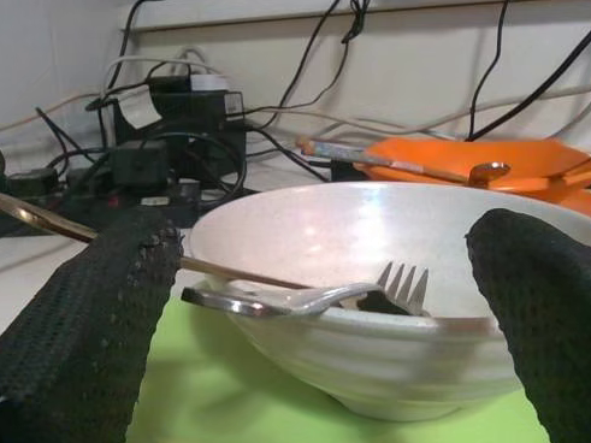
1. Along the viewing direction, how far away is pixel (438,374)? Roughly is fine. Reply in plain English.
The depth of pixel (438,374) is 13cm.
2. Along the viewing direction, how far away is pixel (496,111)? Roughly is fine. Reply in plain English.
The depth of pixel (496,111) is 54cm.
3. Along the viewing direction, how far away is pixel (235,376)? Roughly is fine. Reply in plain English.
The depth of pixel (235,376) is 20cm.
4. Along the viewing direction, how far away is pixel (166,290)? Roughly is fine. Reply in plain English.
The depth of pixel (166,290) is 9cm.
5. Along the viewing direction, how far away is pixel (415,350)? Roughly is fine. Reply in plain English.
The depth of pixel (415,350) is 13cm.
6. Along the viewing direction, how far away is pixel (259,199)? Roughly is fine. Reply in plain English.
The depth of pixel (259,199) is 25cm.
